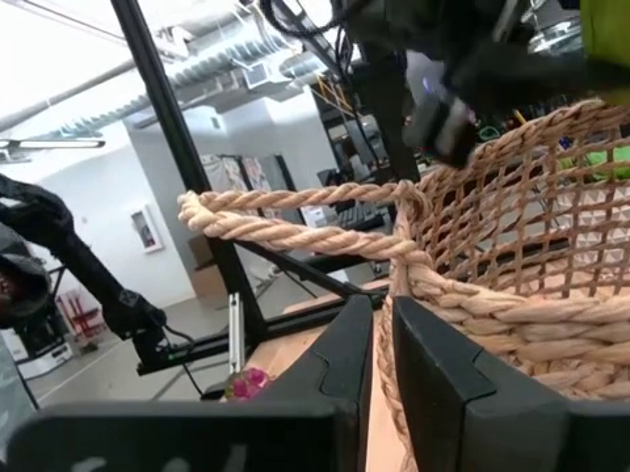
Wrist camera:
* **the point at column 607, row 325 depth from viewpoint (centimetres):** 12.9
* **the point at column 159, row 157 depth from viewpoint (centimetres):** 568.3
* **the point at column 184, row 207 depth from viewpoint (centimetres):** 19.8
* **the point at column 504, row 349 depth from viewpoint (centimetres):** 15.2
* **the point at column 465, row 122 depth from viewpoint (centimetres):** 24.9
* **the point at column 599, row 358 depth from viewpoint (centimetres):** 13.2
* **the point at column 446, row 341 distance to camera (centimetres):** 7.7
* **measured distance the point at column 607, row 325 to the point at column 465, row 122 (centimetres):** 15.4
